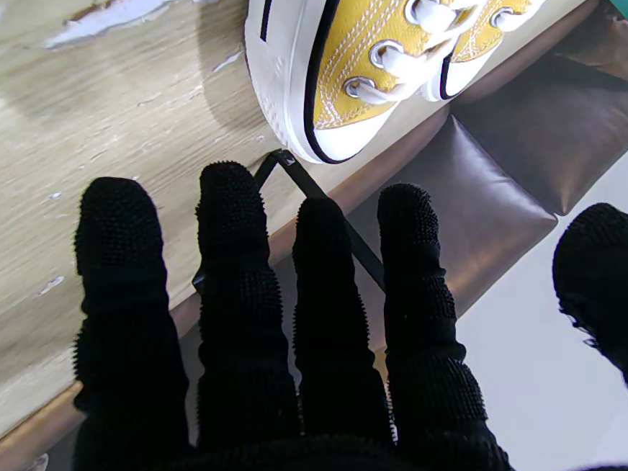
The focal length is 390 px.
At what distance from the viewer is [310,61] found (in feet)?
0.435

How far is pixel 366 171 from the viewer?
1.584ft

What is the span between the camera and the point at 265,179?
28.8cm

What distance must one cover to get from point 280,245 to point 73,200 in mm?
291

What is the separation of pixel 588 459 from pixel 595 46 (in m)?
0.554

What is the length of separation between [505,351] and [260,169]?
0.363 meters

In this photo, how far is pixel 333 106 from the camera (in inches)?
6.12

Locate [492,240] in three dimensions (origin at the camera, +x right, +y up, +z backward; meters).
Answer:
(0.223, -0.006, -0.488)

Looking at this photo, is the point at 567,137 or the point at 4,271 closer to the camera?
the point at 4,271

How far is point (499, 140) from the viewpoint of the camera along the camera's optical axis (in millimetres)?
523

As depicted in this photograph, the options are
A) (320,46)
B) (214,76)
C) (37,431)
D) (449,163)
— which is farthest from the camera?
(449,163)

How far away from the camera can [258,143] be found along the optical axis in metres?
0.245

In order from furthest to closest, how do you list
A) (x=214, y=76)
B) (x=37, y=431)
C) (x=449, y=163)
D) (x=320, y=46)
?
(x=449, y=163), (x=37, y=431), (x=214, y=76), (x=320, y=46)

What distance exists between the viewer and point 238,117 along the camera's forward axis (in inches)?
7.91

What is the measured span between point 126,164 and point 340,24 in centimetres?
10.7

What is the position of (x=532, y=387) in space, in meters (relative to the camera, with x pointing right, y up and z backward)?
(0.249, -0.173, -0.449)

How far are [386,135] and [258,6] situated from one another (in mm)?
317

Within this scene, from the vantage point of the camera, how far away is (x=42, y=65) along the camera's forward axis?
106 millimetres

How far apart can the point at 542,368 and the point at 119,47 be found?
0.511 metres

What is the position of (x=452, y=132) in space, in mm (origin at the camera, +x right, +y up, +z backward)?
(186, 138, -522)

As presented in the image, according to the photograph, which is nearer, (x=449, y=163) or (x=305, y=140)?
(x=305, y=140)

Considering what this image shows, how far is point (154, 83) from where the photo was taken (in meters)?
0.141

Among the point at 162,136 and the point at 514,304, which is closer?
the point at 162,136
